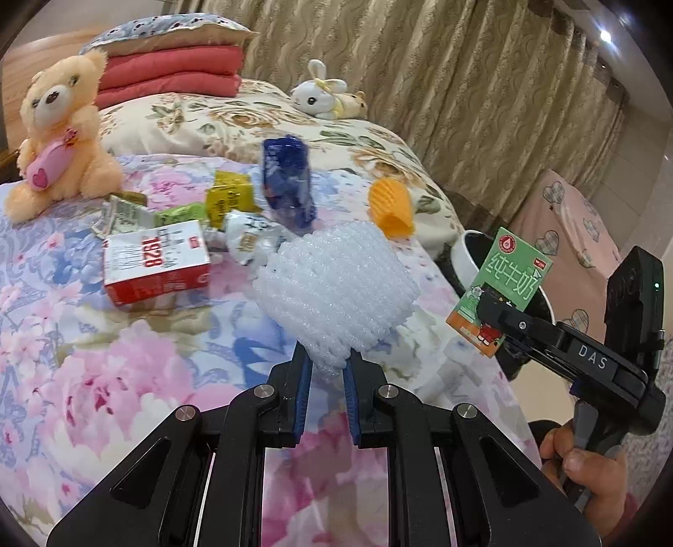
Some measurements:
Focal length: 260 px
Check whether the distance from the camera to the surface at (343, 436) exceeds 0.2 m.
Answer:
No
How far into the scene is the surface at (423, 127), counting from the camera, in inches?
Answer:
50.8 in
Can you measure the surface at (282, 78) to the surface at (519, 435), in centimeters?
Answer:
173.0 cm
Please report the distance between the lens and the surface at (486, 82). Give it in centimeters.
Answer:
103.5 cm
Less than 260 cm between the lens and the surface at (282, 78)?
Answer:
Yes
